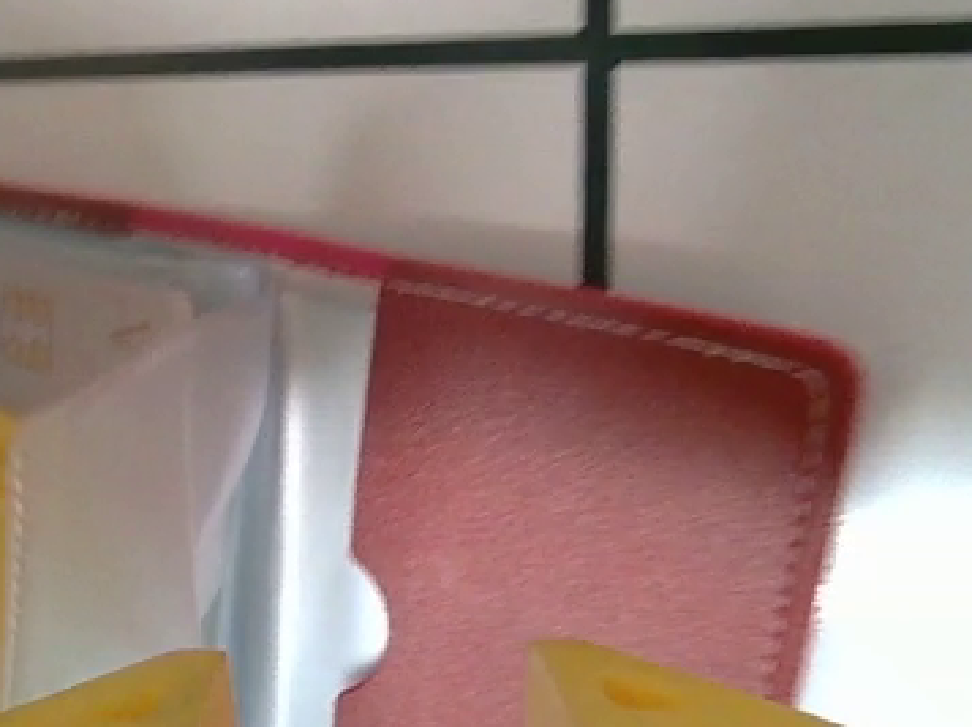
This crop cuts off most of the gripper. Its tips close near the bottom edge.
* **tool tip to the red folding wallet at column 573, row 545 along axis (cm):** 4.4
